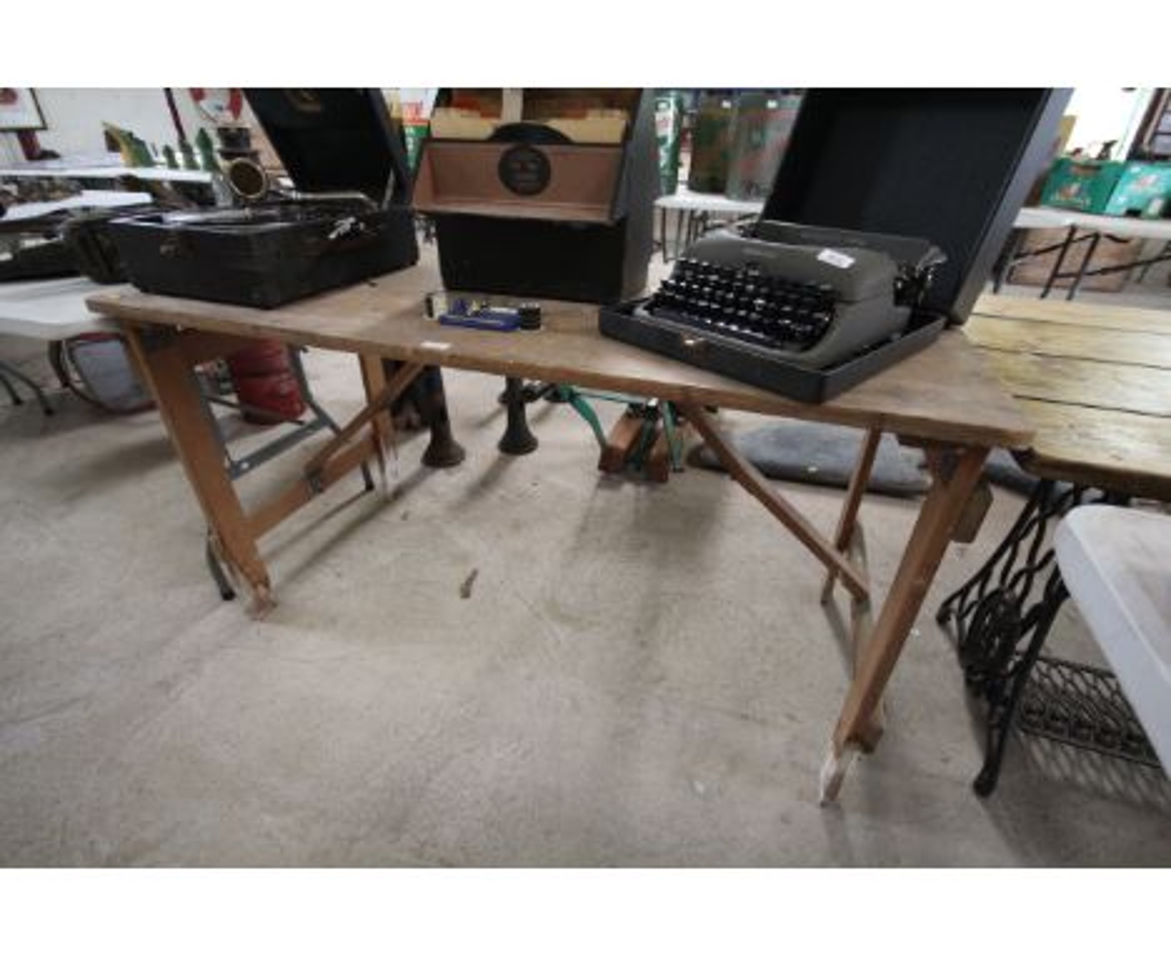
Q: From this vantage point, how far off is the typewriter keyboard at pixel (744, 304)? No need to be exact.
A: 80 centimeters
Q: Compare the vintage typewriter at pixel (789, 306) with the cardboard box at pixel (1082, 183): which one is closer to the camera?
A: the vintage typewriter
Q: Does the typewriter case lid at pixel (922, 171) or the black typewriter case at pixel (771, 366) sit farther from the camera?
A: the typewriter case lid
